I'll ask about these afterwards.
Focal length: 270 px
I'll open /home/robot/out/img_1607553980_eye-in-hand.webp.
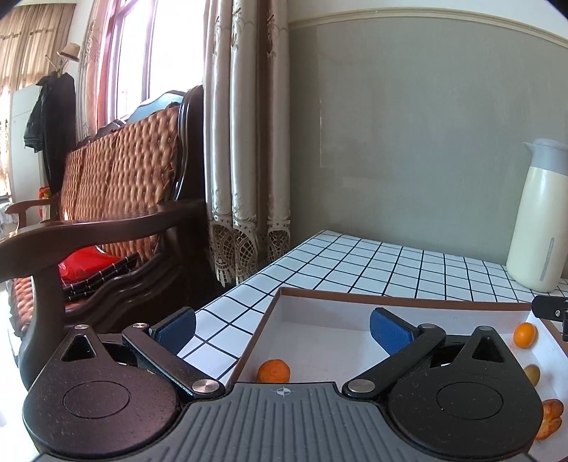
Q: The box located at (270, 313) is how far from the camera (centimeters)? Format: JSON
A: {"estimate_cm": 25.5}
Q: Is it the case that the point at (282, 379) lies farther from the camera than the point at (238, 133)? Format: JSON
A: {"estimate": false}
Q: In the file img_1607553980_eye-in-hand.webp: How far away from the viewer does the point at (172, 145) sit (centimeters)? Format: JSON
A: {"estimate_cm": 65.6}
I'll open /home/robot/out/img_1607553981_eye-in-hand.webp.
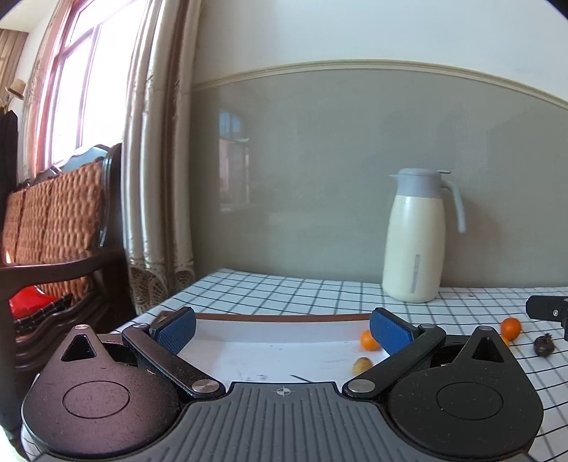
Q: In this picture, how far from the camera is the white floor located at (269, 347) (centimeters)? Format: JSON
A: {"estimate_cm": 36.8}
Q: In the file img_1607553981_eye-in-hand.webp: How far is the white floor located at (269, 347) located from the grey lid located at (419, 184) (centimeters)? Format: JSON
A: {"estimate_cm": 40.7}
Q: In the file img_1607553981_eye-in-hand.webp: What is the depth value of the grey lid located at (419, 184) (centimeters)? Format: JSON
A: {"estimate_cm": 47.0}
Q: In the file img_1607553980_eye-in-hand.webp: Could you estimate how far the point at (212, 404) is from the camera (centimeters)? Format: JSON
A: {"estimate_cm": 5.3}
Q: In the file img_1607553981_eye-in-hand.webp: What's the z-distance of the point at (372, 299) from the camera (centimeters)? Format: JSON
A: {"estimate_cm": 53.3}
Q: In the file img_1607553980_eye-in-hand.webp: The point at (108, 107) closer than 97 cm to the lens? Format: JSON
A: {"estimate": false}
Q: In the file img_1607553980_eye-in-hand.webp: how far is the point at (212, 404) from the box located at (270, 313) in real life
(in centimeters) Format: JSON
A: {"estimate_cm": 20.4}
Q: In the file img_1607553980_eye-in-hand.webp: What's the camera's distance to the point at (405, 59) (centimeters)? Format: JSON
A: {"estimate_cm": 43.8}
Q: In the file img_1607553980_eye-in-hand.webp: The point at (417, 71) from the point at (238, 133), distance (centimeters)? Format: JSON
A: {"estimate_cm": 42.8}
